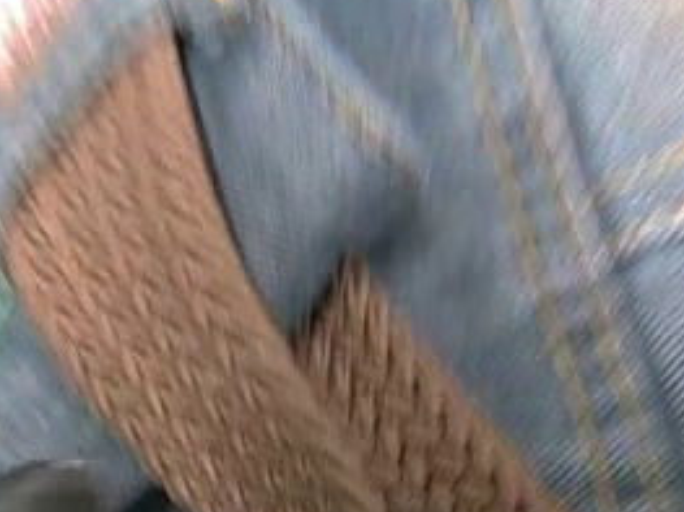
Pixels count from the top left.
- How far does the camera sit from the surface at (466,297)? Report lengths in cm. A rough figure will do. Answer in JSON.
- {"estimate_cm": 12}
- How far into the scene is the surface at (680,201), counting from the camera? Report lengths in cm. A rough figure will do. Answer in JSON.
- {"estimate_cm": 12}
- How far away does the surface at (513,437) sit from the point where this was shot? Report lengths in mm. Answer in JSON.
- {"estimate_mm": 109}
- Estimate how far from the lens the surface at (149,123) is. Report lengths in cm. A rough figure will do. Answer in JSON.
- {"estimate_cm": 12}
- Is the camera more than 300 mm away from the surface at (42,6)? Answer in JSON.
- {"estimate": false}
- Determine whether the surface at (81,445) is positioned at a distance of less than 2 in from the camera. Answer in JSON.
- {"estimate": false}
